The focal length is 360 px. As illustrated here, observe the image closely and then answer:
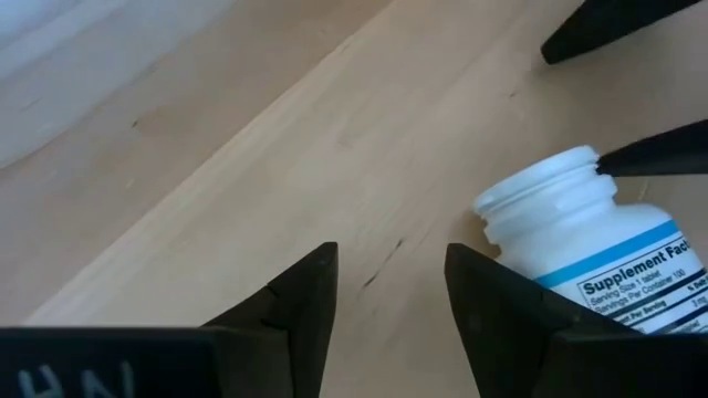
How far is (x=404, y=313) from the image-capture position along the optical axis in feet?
0.40

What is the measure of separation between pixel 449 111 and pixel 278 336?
0.378 feet

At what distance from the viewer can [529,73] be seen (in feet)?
0.50

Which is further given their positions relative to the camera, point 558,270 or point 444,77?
point 444,77

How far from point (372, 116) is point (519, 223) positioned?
0.07m

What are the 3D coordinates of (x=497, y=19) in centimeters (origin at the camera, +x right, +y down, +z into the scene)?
(6.3, -8.3, 16.0)

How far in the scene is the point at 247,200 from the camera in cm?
12.9

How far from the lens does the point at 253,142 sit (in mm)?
136

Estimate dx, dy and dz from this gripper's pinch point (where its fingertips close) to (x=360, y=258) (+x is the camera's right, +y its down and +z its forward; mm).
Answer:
(-9, 1, 17)

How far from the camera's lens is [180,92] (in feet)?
0.46

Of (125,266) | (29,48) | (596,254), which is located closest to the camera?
(596,254)

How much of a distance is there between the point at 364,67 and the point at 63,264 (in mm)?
130

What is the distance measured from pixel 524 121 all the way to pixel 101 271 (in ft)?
0.55

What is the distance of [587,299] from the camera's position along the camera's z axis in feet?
0.30

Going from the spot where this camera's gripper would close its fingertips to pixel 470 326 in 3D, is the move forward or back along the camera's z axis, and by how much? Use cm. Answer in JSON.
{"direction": "back", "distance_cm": 2.3}

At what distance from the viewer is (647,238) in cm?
9.3

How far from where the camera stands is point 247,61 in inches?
5.73

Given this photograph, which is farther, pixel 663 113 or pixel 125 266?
pixel 663 113

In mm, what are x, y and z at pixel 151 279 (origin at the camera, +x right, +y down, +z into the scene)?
(-69, 26, 119)

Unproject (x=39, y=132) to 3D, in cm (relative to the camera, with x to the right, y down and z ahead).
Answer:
(-11.8, -2.6, 13.1)

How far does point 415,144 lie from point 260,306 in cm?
9.3

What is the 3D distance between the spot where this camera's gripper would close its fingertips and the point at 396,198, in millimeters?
32

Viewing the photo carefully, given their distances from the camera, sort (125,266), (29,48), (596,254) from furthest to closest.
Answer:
(29,48)
(125,266)
(596,254)

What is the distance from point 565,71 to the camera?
0.15 metres

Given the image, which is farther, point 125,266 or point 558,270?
point 125,266

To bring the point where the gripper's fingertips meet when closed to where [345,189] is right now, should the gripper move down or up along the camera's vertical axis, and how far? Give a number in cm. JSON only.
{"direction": "up", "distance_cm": 2.4}

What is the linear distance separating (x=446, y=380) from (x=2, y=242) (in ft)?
0.51
